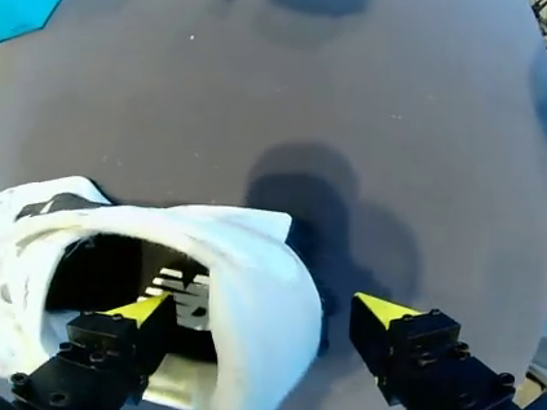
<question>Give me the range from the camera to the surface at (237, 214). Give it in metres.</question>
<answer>~0.154 m</answer>
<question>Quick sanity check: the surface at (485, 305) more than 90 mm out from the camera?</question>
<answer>yes</answer>
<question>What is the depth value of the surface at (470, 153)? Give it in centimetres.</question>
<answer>~16.8 cm</answer>
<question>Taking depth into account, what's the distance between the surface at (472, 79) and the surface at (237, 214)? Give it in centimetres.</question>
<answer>~22.5 cm</answer>
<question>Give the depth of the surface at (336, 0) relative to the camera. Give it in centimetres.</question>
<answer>~18.1 cm</answer>
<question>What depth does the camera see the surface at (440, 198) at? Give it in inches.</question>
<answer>~6.6 in</answer>
